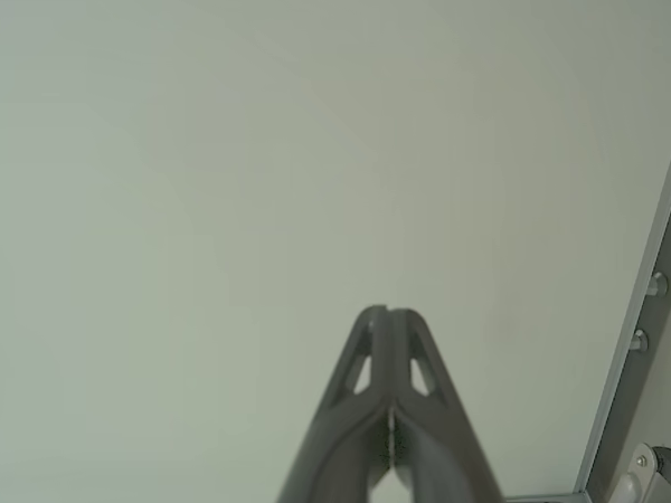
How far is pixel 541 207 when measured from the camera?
66.0 cm

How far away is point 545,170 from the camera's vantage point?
640 millimetres

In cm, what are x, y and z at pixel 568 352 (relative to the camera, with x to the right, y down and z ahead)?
(33.4, 14.5, 75.7)

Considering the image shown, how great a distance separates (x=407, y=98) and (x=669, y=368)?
544 millimetres

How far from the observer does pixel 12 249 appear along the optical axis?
65.2cm

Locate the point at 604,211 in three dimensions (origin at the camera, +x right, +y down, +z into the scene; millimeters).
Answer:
(335, -49, 664)

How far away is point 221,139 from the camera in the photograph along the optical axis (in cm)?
61.4

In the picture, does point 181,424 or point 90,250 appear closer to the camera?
point 90,250

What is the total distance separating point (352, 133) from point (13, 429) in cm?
61.7

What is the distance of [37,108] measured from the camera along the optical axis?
1.931 ft

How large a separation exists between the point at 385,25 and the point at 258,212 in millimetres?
248

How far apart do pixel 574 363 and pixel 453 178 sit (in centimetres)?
34.4

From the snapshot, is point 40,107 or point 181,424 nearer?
point 40,107

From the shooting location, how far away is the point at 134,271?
0.674 meters

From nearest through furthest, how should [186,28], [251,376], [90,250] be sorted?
[186,28]
[90,250]
[251,376]

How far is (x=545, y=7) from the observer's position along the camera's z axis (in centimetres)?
56.5

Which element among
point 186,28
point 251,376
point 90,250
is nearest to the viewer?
point 186,28

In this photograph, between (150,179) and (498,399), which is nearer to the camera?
(150,179)

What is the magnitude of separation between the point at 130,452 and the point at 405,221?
1.699 feet

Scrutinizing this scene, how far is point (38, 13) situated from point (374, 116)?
0.345 metres

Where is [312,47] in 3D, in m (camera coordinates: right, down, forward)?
(-0.022, -0.210, 0.579)

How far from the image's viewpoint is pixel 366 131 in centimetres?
61.8

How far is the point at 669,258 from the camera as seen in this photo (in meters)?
0.756
